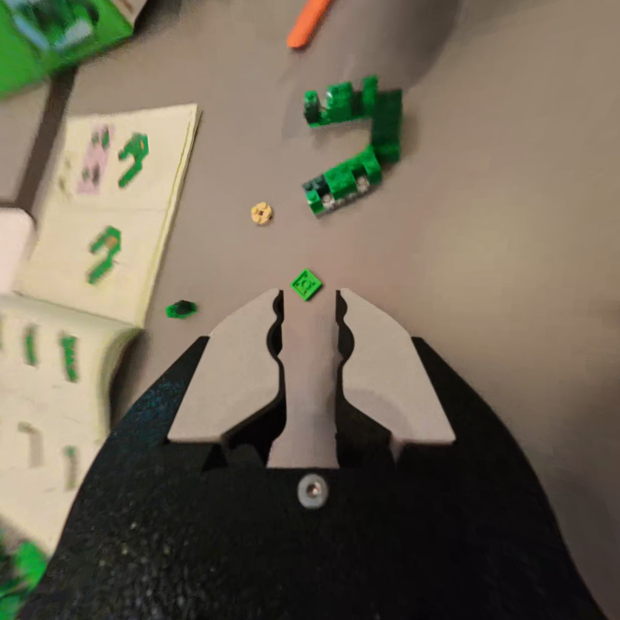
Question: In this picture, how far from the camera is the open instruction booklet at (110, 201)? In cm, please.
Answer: 24.7

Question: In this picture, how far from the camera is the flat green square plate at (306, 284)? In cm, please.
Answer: 17.4

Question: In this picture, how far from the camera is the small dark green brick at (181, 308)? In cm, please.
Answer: 19.0

